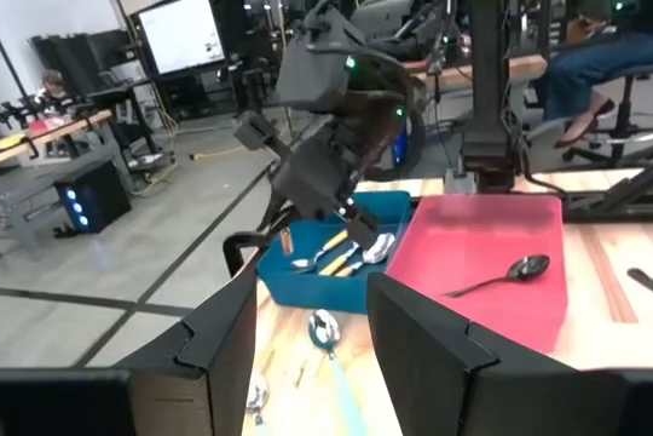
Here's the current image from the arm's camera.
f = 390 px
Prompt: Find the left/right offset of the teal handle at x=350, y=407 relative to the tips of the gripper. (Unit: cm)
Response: right: 6.7

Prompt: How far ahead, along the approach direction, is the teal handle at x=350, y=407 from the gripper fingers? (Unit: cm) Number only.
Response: 21.8

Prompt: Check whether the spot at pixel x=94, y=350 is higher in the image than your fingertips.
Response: no

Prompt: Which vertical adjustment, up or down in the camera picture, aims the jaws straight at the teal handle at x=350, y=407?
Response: down

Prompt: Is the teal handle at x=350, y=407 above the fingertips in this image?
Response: no

